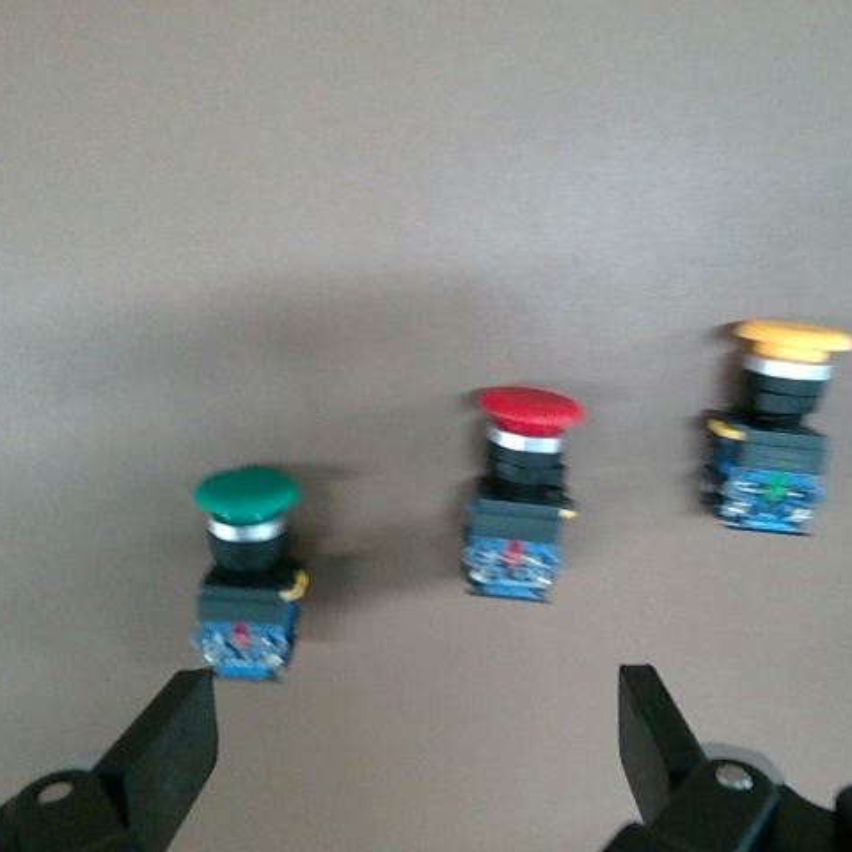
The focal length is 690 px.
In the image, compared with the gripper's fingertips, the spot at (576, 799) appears lower.
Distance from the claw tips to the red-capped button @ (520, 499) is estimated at 10 cm.
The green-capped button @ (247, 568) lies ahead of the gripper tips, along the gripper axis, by 10 cm.
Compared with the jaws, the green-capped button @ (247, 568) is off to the left.
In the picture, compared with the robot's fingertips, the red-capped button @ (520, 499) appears higher.
